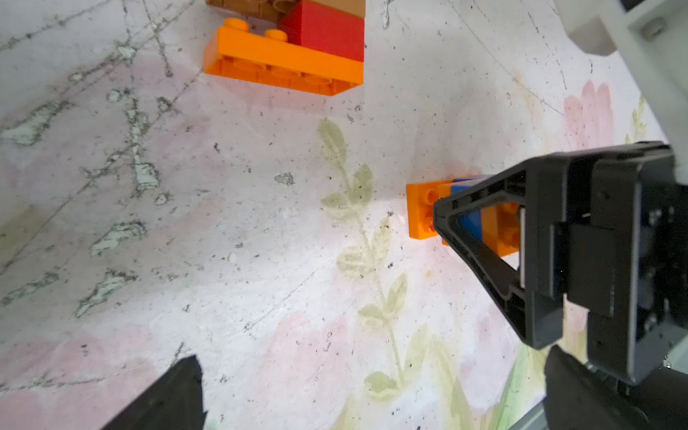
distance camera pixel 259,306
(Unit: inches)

7.0 in.

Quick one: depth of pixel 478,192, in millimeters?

158 mm.

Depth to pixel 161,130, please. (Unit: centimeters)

15.0 cm.

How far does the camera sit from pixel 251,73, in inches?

6.3 in.

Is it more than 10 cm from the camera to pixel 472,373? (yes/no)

Yes.

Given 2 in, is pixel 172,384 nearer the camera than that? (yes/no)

No.

